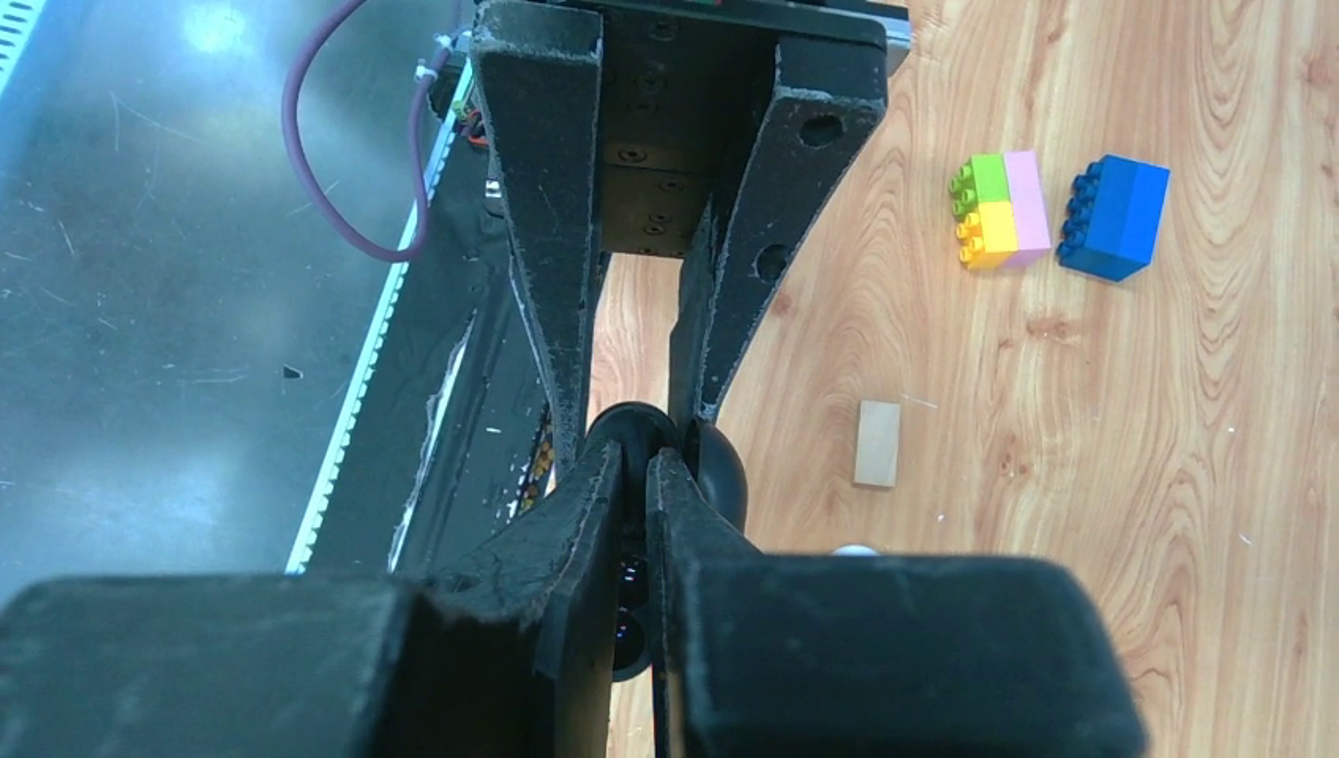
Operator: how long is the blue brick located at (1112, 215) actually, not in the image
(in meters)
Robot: 0.072 meters
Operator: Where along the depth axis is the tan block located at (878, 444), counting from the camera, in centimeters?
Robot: 40.4 centimeters
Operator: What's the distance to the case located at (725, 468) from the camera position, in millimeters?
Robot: 149 millimeters
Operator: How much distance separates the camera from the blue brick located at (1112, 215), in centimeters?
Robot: 40.3 centimeters
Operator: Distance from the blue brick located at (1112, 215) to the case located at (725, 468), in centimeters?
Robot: 37.9 centimeters
